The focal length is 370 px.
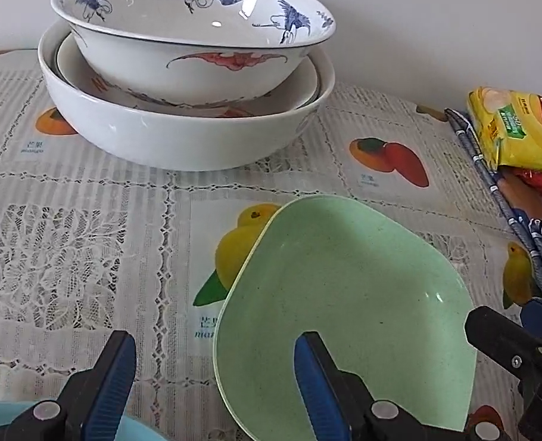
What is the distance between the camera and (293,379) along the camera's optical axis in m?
0.170

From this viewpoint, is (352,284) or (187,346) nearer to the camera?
(187,346)

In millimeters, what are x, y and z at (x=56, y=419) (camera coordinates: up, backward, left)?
(-44, -62, 46)

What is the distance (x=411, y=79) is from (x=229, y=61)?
0.317 meters

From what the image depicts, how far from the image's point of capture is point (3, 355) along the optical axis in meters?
0.130

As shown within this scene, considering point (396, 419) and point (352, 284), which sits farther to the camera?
point (352, 284)

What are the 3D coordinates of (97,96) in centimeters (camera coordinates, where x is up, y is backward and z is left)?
(7.1, -17.9, 9.3)

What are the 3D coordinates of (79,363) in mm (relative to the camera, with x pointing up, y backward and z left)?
(-65, -143, 87)

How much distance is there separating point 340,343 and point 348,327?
1.2 cm

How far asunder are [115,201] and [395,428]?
188 mm

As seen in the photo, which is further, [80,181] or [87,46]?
[80,181]

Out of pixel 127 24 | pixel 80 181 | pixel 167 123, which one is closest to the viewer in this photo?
pixel 167 123

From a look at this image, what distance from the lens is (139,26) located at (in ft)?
0.811

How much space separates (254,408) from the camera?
0.482 ft

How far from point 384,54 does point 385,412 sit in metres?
0.389

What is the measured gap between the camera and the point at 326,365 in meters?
0.095

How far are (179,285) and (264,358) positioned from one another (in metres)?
0.057

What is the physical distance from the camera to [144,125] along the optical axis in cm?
16.1

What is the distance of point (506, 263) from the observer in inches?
10.90

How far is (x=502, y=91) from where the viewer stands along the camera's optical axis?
353 millimetres

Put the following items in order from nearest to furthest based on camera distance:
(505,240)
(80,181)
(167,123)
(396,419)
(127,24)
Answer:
(396,419) → (167,123) → (80,181) → (127,24) → (505,240)

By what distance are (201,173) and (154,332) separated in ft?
0.364

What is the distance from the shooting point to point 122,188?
8.24 inches
